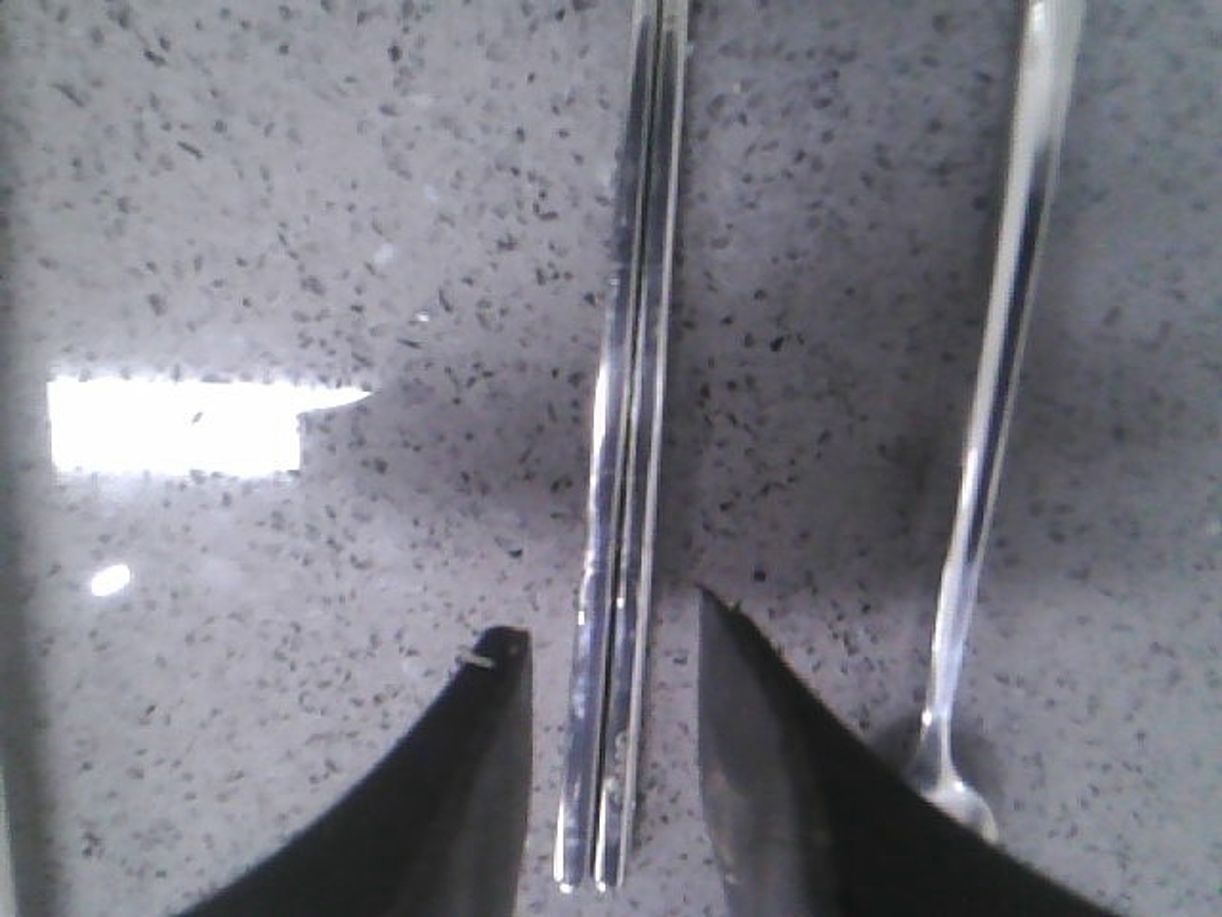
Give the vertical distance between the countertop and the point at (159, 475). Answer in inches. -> 0.0 inches
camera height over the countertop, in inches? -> 6.1 inches
